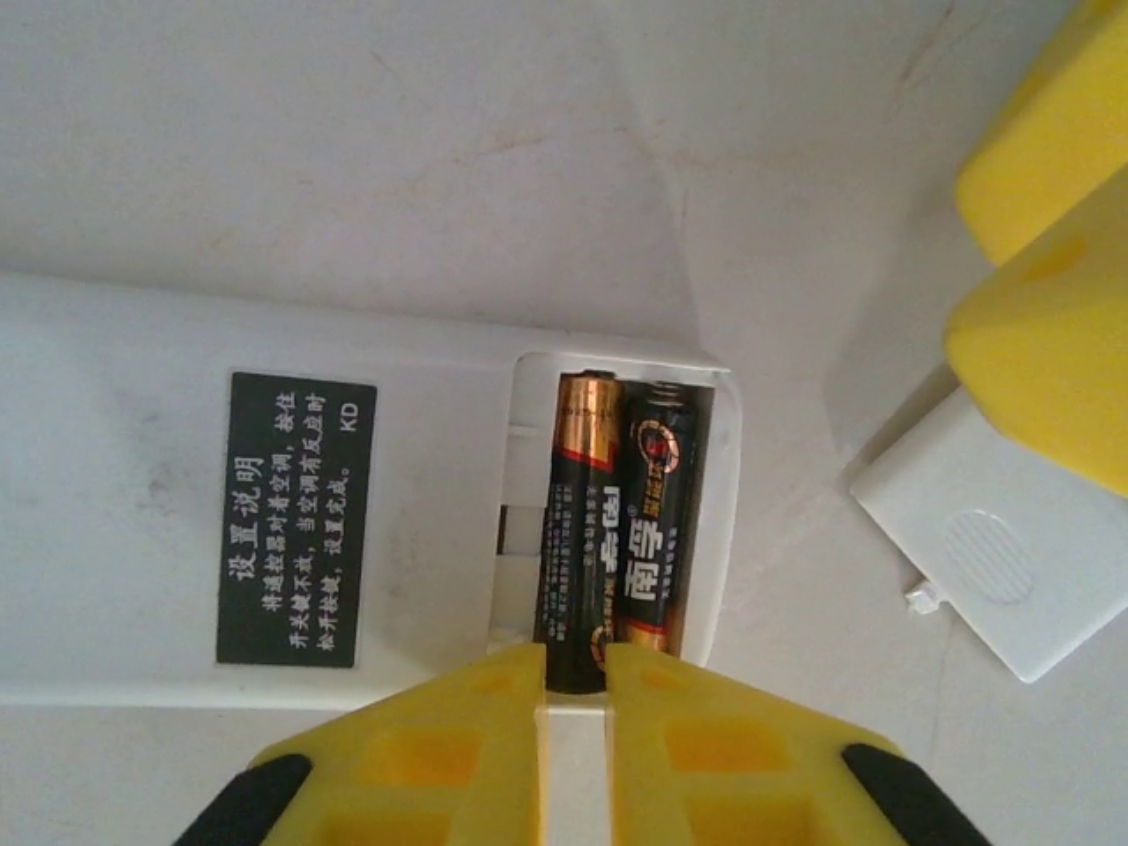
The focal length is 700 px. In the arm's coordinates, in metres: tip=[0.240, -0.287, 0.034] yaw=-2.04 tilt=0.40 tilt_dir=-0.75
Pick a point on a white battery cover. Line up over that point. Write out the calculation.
White battery cover: pixel (987, 556)
Spot straight below the gripper: (576, 678)
Offset right in the picture ≈ 0.069 m
Offset up in the picture ≈ 0.012 m
Picture right, in the arm's axes = (cos(yaw), sin(yaw)) = (cos(-2.04), sin(-2.04)) = (-0.452, -0.892)
Picture up, in the arm's axes = (-sin(yaw), cos(yaw)) = (0.892, -0.452)
Move = offset right × picture right + offset up × picture up = 0.069 × (-0.452, -0.892) + 0.012 × (0.892, -0.452) = (-0.020, -0.067) m
Target = tip + move = (0.240, -0.287) + (-0.020, -0.067) = (0.220, -0.354) m
Distance to move = √((-0.020)² + (-0.067)²) = 0.070 m
Already lined up (within 0.02 m)? 0.070 ≥ 0.02, so no
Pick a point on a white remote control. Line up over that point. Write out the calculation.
White remote control: pixel (194, 371)
Spot straight below the gripper: (576, 678)
Offset right in the picture ≈ -0.046 m
Offset up in the picture ≈ 0.043 m
Picture right, in the arm's axes = (cos(yaw), sin(yaw)) = (cos(-2.04), sin(-2.04)) = (-0.452, -0.892)
Picture up, in the arm's axes = (-sin(yaw), cos(yaw)) = (0.892, -0.452)
Move = offset right × picture right + offset up × picture up = -0.046 × (-0.452, -0.892) + 0.043 × (0.892, -0.452) = (0.059, 0.022) m
Target = tip + move = (0.240, -0.287) + (0.059, 0.022) = (0.299, -0.265) m
Distance to move = √(0.059² + 0.022²) = 0.063 m
Already lined up (within 0.02 m)? 0.063 ≥ 0.02, so no
